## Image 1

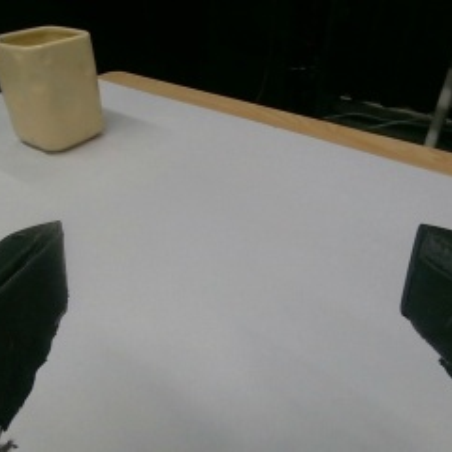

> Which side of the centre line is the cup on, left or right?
Left
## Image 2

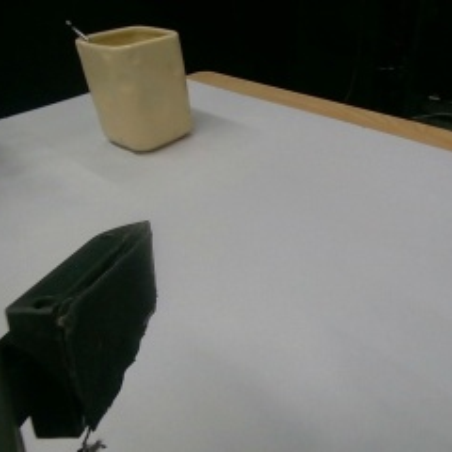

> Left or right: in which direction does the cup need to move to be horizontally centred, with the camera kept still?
Right
